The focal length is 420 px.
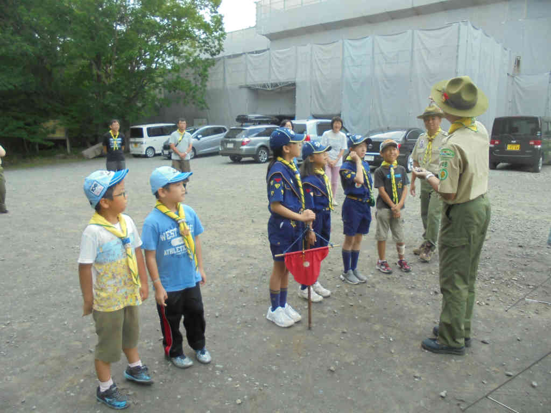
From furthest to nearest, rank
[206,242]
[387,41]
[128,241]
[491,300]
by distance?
[387,41]
[206,242]
[491,300]
[128,241]

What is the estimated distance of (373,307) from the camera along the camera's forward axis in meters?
4.25

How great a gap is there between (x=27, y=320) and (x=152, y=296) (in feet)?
3.75

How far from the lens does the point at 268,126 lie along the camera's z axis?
1909cm

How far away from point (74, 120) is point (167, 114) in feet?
36.9

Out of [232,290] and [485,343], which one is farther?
[232,290]

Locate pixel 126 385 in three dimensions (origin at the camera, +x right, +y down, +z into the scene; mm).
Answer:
(-1069, 1285, 3020)

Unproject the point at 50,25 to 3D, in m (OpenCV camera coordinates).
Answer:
(-10.00, -8.07, 18.73)

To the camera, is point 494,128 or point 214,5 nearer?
point 494,128

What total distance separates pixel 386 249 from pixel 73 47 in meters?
19.2

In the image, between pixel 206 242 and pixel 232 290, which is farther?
pixel 206 242

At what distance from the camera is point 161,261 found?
3.02 m

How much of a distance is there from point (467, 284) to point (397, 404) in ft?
3.69

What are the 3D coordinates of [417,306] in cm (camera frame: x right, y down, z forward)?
(143, 101, 425)

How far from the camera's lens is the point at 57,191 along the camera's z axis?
36.8 feet

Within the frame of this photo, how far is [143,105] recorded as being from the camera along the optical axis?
24156mm

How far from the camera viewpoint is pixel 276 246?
3689 millimetres

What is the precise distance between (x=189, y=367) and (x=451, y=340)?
2.07 m

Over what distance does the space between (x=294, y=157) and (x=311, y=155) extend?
1.55 ft

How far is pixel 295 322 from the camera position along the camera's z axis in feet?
12.9

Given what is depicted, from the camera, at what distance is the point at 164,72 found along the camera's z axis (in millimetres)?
23797

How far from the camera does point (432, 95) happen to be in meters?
3.53

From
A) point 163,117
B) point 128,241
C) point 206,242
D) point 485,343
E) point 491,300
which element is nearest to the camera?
point 128,241
